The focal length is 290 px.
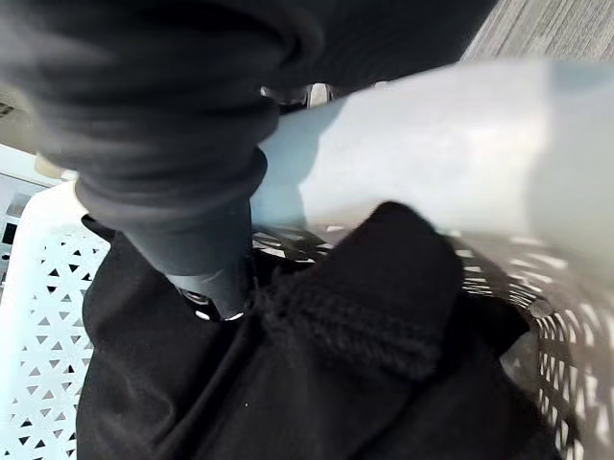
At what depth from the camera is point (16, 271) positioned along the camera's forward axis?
15.3 centimetres

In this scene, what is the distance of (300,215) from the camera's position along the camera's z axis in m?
0.070

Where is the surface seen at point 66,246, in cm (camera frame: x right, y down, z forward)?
(-12.9, 0.4, 16.1)

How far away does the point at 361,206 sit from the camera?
0.211 feet

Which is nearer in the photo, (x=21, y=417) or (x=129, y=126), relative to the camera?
(x=129, y=126)

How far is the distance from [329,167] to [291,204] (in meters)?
0.013

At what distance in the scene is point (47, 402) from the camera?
0.535 feet

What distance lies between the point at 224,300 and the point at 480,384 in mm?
68

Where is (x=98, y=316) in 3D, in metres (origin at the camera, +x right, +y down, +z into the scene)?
(-0.078, 0.030, 0.112)

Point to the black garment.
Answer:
(317, 384)

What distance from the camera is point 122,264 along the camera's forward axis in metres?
0.114

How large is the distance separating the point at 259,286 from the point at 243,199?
37 mm

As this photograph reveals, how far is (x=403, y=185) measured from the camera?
0.192 ft

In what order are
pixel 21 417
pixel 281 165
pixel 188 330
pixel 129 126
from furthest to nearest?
pixel 21 417
pixel 188 330
pixel 281 165
pixel 129 126

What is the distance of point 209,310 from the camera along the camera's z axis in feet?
0.308

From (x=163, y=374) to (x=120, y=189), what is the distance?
75mm

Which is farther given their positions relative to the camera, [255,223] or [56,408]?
[56,408]

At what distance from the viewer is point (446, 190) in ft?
0.183
